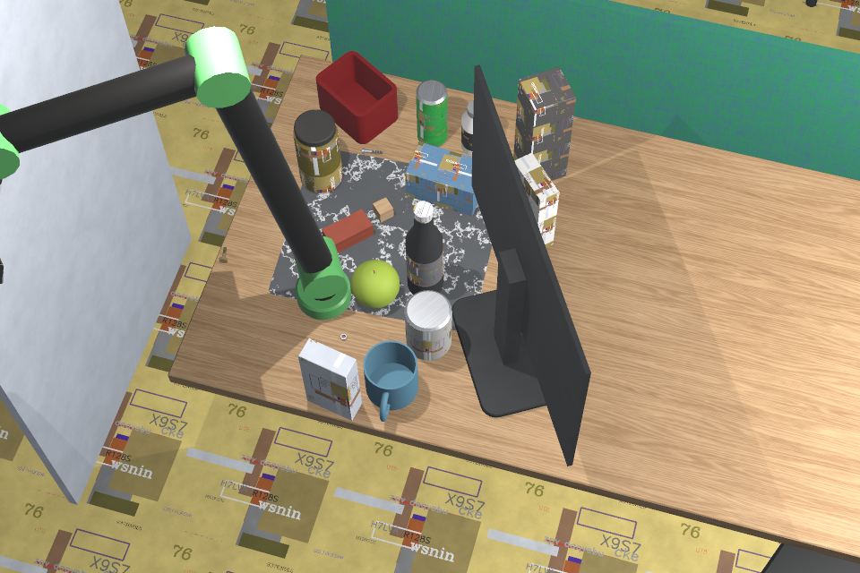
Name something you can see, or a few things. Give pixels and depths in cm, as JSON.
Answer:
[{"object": "box", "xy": [331, 379], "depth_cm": 215.9}, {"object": "bottle", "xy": [424, 252], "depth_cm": 224.5}]

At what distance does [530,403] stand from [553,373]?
0.759ft

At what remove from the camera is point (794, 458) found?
222.8 cm

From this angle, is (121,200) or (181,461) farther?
(181,461)

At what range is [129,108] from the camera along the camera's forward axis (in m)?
1.780

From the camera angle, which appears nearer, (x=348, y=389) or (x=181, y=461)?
(x=348, y=389)

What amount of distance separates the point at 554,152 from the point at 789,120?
1.732ft

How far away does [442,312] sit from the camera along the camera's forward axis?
2.236m

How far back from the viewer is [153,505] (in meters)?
3.090

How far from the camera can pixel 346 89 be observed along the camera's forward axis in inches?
101.56

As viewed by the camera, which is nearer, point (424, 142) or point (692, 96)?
point (424, 142)

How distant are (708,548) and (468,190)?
1094 millimetres

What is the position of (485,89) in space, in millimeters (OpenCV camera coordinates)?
(80, -282, 2051)

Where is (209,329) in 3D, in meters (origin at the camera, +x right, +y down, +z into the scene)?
(-0.363, 0.070, 2.350)

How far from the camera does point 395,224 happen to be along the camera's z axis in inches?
96.19

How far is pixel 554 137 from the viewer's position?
2364 millimetres

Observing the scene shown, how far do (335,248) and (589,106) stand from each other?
0.735m

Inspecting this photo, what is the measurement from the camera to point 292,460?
3.136 metres
